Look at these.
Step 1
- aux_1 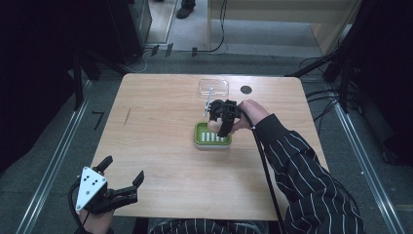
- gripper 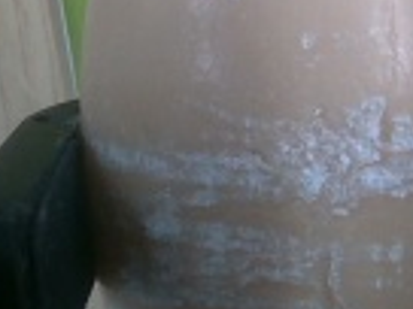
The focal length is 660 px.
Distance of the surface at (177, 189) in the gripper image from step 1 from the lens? The depth is 0.069 meters.
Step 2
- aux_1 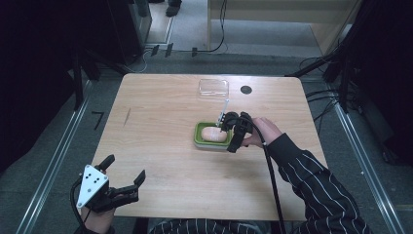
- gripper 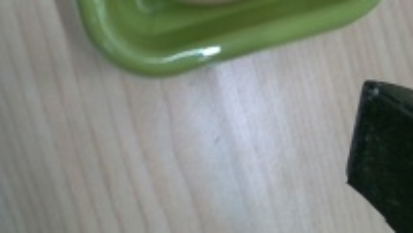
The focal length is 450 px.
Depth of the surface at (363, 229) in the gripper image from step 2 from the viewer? Around 0.187 meters.
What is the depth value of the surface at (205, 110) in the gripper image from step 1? 0.066 meters or so.
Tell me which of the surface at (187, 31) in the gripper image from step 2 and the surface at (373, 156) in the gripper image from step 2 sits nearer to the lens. Pretty sure it's the surface at (373, 156) in the gripper image from step 2.
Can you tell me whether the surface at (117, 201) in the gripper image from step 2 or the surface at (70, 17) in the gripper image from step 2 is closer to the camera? The surface at (70, 17) in the gripper image from step 2, I think.
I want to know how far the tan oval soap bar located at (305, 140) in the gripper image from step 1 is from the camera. The camera is 0.064 meters from the tan oval soap bar located at (305, 140) in the gripper image from step 1.
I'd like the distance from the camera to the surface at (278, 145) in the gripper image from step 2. I'd say 0.175 meters.
